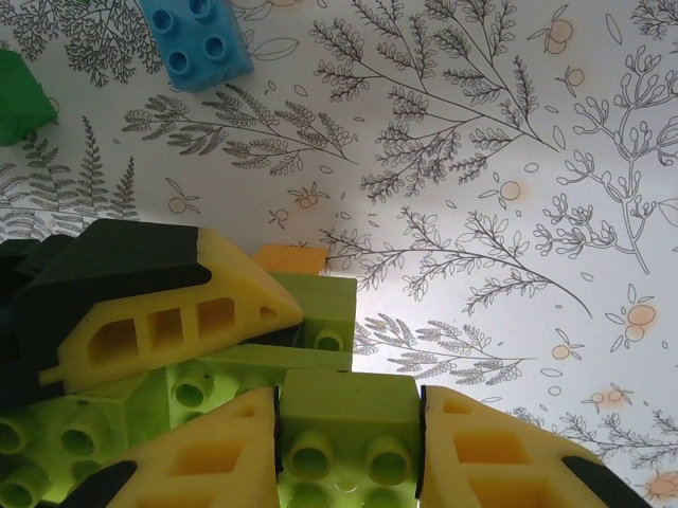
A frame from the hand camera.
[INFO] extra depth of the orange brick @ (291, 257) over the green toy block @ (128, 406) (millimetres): 99
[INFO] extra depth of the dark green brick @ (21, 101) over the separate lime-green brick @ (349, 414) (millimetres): 91
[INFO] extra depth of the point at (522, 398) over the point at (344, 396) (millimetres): 130
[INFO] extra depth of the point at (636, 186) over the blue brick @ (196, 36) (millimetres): 26
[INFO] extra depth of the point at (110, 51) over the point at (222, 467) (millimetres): 124
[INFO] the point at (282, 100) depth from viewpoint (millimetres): 188
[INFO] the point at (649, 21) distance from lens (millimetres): 172
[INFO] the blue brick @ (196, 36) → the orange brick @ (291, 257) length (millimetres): 99
